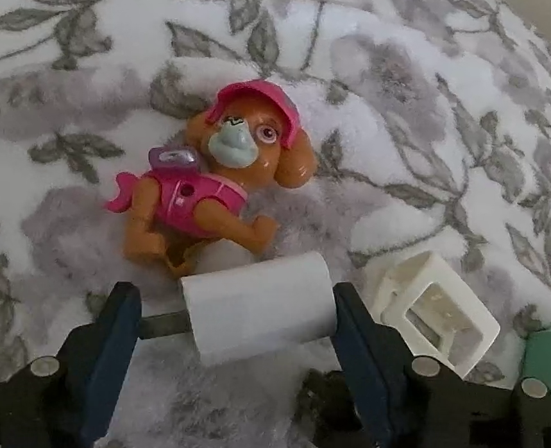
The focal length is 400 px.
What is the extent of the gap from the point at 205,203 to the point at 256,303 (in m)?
0.04

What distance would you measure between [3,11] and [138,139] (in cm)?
10.7

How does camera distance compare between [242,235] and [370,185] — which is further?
[370,185]

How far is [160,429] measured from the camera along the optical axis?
126 mm

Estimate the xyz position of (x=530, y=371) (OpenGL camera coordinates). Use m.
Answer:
(0.142, -0.084, -0.174)

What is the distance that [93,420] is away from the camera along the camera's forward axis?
69 mm

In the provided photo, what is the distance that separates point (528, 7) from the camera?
11.28 inches

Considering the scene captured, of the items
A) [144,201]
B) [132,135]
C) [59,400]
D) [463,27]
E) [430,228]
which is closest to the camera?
[59,400]

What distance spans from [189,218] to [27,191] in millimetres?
68

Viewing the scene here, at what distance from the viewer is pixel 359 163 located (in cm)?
17.2

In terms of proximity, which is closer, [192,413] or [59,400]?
[59,400]

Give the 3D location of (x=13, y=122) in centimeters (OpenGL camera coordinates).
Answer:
(-10.3, 3.8, -12.6)

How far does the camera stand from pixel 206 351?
4.27 inches

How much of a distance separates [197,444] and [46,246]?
9.3cm

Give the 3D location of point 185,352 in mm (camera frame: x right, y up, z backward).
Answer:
(-32, -47, -136)

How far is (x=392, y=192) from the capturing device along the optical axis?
6.89 inches

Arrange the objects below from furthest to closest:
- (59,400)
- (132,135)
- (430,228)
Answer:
(430,228) → (132,135) → (59,400)

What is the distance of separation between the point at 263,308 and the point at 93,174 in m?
0.08

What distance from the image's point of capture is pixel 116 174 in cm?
14.2

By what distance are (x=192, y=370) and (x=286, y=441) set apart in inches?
1.87

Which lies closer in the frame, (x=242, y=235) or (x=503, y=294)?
(x=242, y=235)

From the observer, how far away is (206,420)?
13.2 cm

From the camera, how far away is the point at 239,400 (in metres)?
0.14
